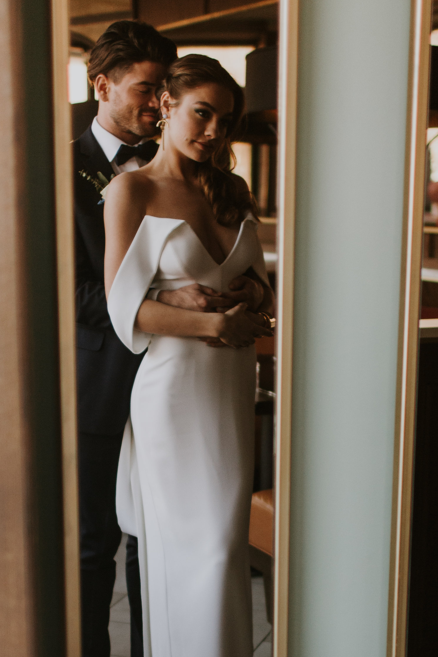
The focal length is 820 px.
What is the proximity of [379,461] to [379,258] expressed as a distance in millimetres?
309

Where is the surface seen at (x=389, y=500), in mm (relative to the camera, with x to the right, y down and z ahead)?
(263, 267, 1281)

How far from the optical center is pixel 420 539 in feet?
4.60

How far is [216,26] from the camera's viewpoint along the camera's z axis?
1126 mm

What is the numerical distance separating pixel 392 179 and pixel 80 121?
0.47 metres

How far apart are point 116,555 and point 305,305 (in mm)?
451

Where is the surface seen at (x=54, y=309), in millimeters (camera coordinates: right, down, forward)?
(-217, -25, 1075)

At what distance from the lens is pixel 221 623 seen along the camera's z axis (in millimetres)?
1208

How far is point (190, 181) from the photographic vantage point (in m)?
1.15

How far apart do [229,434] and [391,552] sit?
0.32 m

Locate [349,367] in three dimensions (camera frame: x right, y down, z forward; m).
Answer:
(0.19, 0.06, 1.25)

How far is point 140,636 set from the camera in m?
1.16

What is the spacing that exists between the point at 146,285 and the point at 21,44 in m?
0.34

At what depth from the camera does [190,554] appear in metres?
1.19

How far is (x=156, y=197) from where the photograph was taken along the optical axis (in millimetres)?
1125

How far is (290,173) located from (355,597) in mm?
654

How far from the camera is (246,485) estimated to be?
1225 mm

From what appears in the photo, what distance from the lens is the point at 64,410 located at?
1.06m
